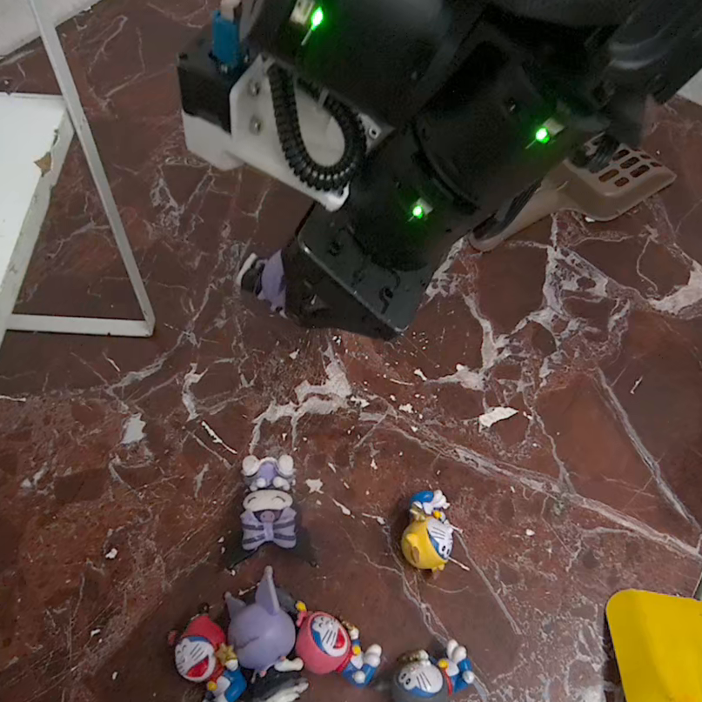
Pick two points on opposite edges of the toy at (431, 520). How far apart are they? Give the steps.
True size ≈ 4.7 cm
Opposite edges: (421, 568), (438, 490)
Apparent size = √((438 - 421)² + (568 - 490)²) = 80 px
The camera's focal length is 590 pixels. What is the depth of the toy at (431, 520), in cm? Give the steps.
Distance = focal length · true size / apparent size = 590 · 4.7 / 80 = 34.7 cm
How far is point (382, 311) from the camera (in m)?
0.277
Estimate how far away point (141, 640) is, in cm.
32.9
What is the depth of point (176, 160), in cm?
50.0
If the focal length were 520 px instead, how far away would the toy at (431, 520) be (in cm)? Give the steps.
Distance = focal length · true size / apparent size = 520 · 4.7 / 80 = 30.6 cm
